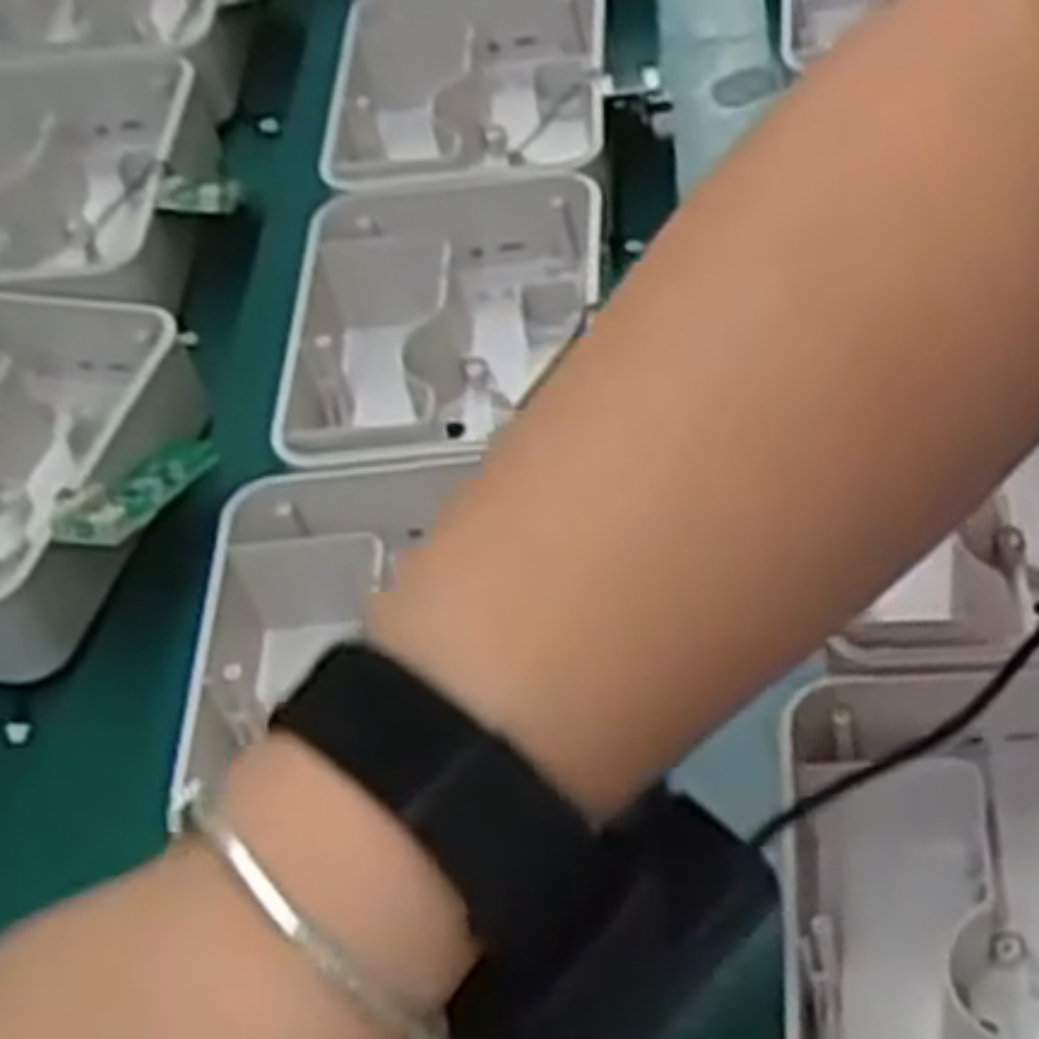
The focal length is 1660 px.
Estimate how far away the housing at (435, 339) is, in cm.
55.6
